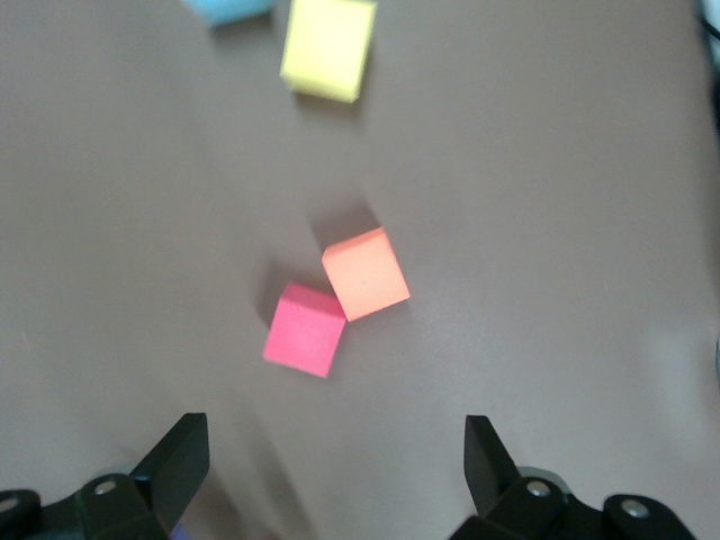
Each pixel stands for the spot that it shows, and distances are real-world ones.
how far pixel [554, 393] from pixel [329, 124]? Roughly 370 mm.
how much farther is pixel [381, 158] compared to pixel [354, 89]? Roughly 67 mm.
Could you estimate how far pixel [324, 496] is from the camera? Roughly 500 mm.
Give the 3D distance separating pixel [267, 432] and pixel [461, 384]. Roughly 221 mm.
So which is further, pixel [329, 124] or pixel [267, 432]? Pixel [267, 432].
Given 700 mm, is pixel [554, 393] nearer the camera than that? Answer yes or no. Yes.
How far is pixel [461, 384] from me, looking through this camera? Roughly 472 mm.
